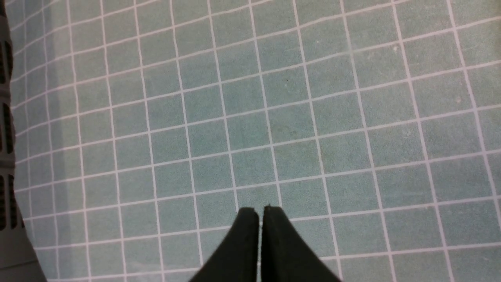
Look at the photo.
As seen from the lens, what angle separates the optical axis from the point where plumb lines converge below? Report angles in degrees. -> 17
